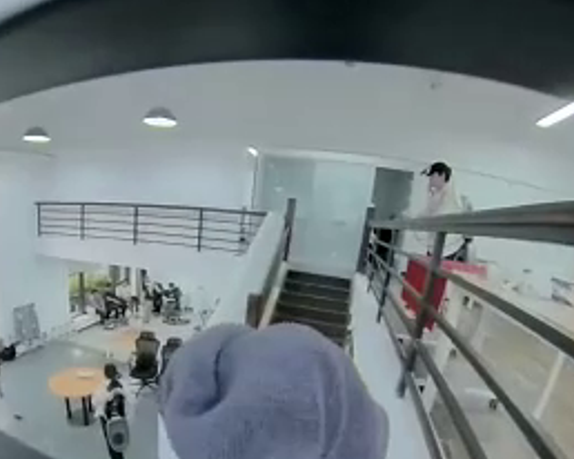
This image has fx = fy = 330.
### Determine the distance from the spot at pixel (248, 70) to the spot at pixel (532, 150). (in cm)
Approx. 506 cm.

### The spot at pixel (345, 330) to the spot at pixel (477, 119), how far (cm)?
Approx. 421 cm.

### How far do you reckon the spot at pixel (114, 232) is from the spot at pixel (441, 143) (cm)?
Approx. 670 cm.

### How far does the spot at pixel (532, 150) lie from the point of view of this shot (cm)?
Approx. 545 cm.

